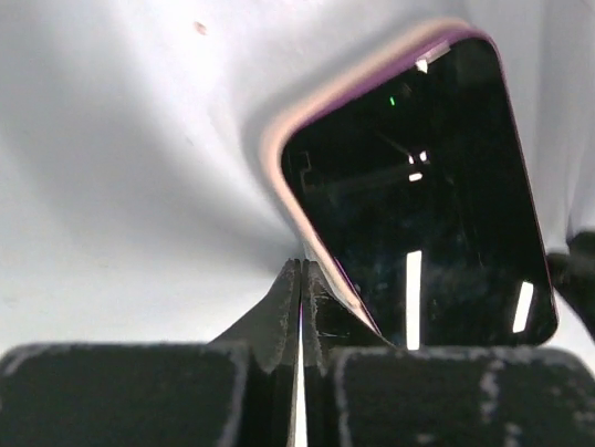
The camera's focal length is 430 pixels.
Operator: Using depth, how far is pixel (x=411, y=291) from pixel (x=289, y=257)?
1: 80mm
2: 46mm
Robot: 2
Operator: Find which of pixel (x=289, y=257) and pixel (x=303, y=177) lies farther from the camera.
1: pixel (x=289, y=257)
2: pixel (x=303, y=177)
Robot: 1
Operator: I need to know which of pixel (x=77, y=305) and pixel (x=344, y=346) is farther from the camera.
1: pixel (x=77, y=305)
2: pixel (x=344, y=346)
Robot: 1
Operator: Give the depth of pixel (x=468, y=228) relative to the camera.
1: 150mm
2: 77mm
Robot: 1
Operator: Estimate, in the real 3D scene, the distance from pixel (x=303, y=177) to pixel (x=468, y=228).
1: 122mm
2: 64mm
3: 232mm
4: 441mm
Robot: 2
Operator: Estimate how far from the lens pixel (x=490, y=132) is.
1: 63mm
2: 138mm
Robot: 2
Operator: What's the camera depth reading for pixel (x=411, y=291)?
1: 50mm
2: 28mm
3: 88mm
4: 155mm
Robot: 4
